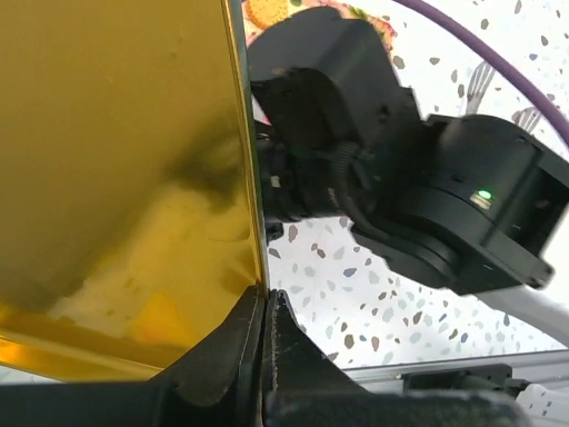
Say the depth of the spot at (369, 358). Measure in centimetres. Answer: 55.8 centimeters, roughly.
Camera distance of the spot at (227, 95)? Measure in centimetres. Answer: Around 12.3 centimeters.
Can you tell how far the spot at (233, 192) is from the camera? Measure in centimetres. Answer: The spot at (233, 192) sits about 13.8 centimeters away.
How far off is the spot at (355, 112) from whoever took this picture? Measure in centimetres. Answer: Somewhere near 19.2 centimeters.
Not the pixel distance, the real one: how far is the spot at (476, 279) from the spot at (426, 245)? Measure in centimetres. Answer: Approximately 3.4 centimeters.
